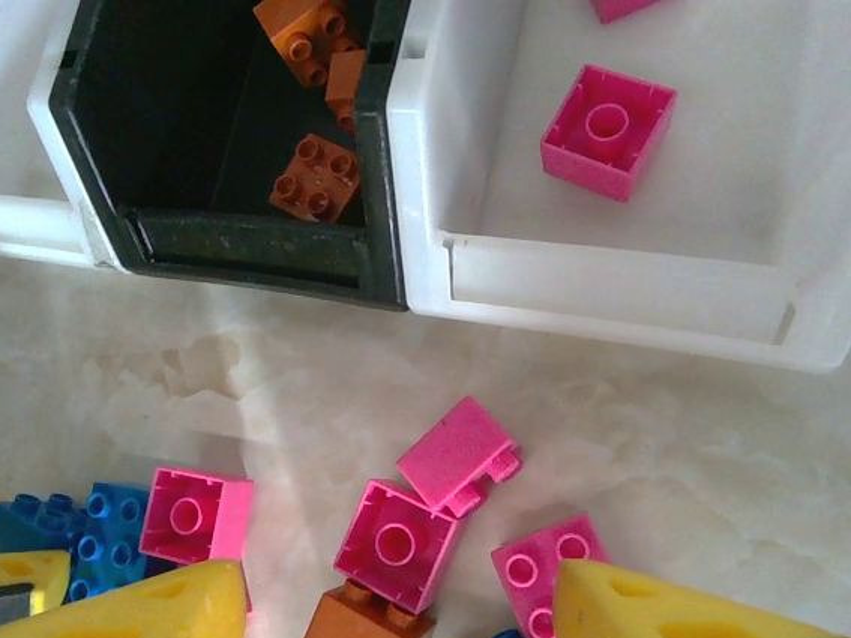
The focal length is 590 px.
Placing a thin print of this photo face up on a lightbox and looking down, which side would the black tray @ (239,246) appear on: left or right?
left
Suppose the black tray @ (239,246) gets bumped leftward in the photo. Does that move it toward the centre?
no
